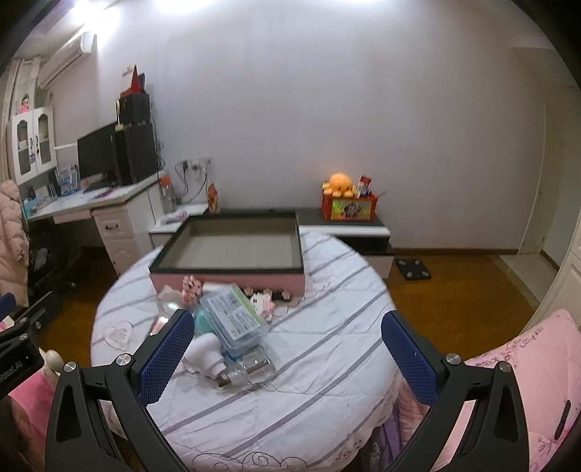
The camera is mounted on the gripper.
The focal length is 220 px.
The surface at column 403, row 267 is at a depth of 1.571 metres.
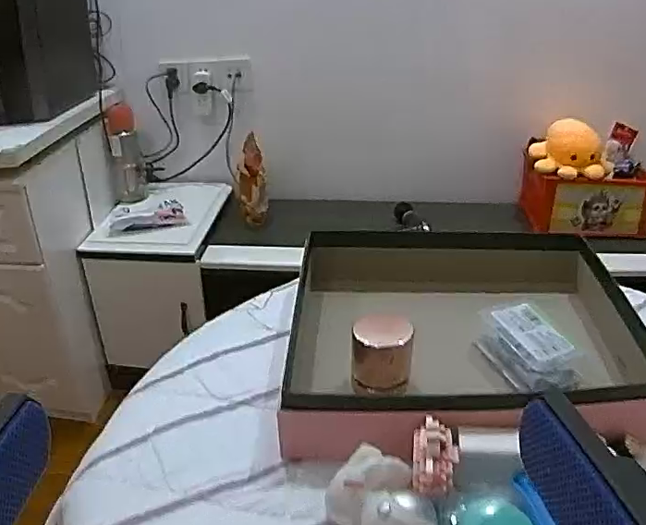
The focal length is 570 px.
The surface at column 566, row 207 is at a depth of 1.305 metres.
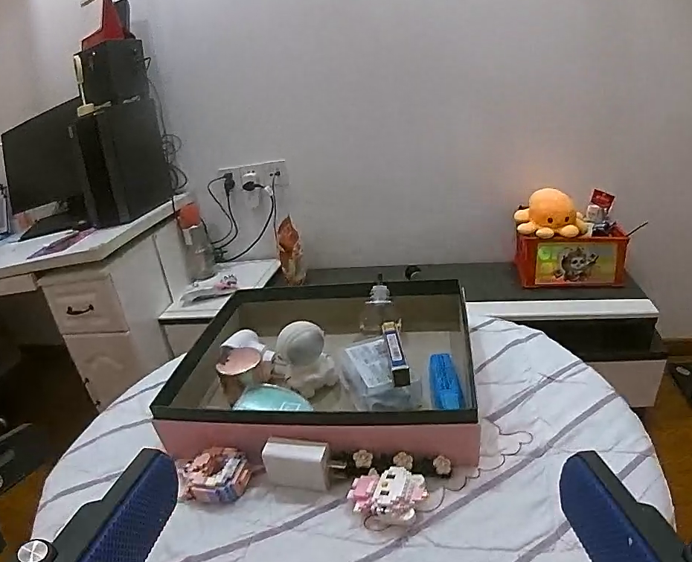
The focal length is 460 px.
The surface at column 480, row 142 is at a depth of 1.344 metres.
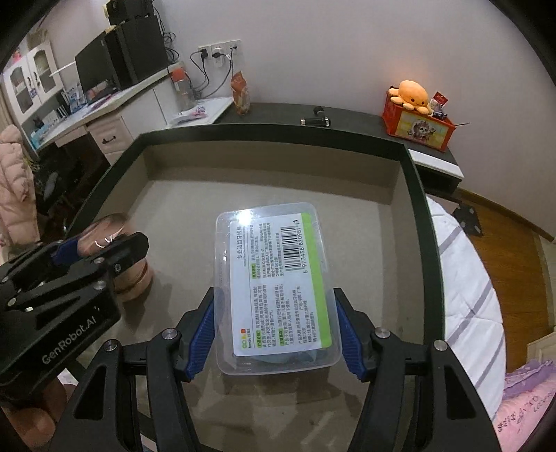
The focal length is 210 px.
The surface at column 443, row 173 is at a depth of 0.686 metres.
